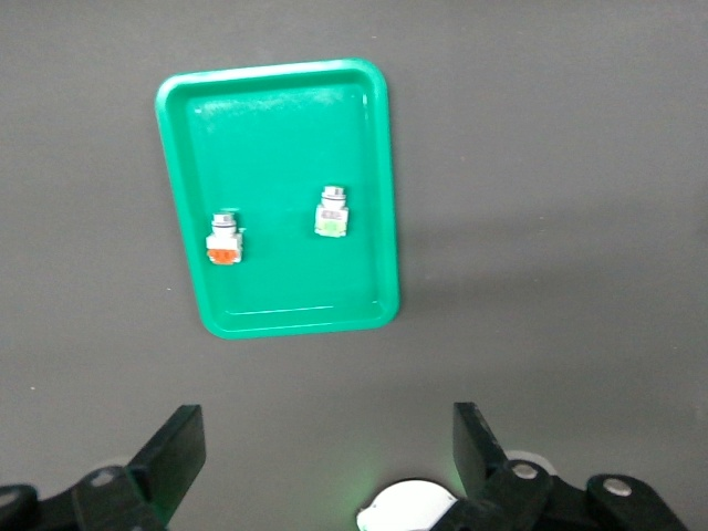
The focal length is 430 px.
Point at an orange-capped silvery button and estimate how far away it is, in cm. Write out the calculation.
Location: (225, 241)
Edges: (224, 212), (224, 264)
Apparent size = 264 - 212 = 52 px
Actual size: about 6.7 cm
Distance = focal length * actual size / apparent size = 430 * 6.7 / 52 = 55.4 cm
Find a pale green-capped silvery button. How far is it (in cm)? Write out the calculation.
Location: (331, 212)
Edges: (331, 186), (331, 237)
Apparent size = 237 - 186 = 51 px
Actual size: about 6.3 cm
Distance = focal length * actual size / apparent size = 430 * 6.3 / 51 = 53.1 cm
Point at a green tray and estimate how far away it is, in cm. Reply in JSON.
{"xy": [278, 145], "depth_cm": 52.9}
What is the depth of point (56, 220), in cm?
55.8
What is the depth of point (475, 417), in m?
0.136
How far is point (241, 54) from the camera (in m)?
0.497
